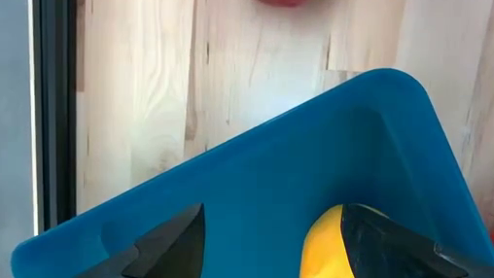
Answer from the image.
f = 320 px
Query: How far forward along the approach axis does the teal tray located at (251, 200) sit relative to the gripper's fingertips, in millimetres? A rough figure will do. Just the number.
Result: 103
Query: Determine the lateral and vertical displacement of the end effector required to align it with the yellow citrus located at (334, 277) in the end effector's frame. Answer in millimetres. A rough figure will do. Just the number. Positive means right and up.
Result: 40, -64
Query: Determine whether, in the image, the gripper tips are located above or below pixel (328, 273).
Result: above
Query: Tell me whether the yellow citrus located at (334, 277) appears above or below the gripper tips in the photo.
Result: below
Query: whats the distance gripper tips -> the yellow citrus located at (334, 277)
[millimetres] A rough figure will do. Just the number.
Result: 89
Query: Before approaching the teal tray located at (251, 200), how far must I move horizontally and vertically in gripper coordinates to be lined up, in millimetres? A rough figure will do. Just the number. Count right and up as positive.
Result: -5, -44
